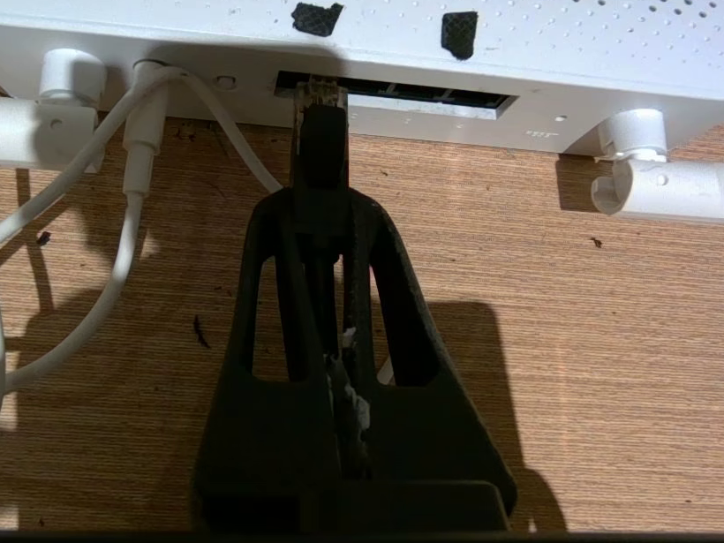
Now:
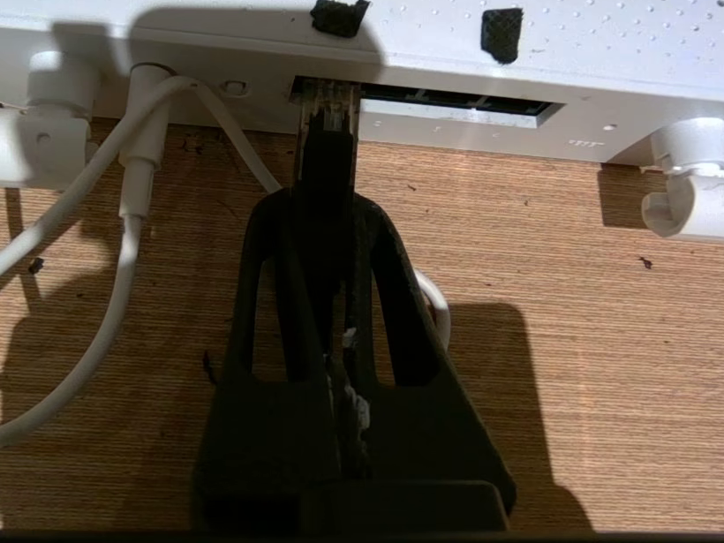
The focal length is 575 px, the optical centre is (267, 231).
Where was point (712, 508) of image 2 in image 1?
[652, 460]
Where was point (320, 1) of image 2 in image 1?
[299, 5]
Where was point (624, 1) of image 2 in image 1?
[567, 6]
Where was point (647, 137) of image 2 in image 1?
[595, 128]
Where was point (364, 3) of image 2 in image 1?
[338, 6]
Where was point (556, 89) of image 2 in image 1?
[509, 82]
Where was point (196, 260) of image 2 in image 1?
[189, 236]
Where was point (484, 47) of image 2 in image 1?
[444, 45]
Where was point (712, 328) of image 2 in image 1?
[656, 301]
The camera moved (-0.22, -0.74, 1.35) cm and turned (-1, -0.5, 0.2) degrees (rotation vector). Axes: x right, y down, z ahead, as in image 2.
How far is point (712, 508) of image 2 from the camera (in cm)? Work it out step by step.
In image 1: (652, 460)
Lens distortion: too large to triangulate
Estimated depth ≈ 11.9 cm
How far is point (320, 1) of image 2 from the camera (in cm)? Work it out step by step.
In image 1: (299, 5)
Lens distortion: small
Without the rotation = (299, 5) rotated by (1, 0.5, -0.2) degrees = (303, -7)
Parallax in x = 303 - 320 = -17 px
Pixels from centre = 303 - 267 = 36 px
Depth = (focal length * move right - pixels from centre * move ahead) / parallax = (575 * (-0.22) - 36 * 1.35) / (-17) = (-126.5 - 48.6) / (-17) = -175.1 / (-17) = 10.3 cm
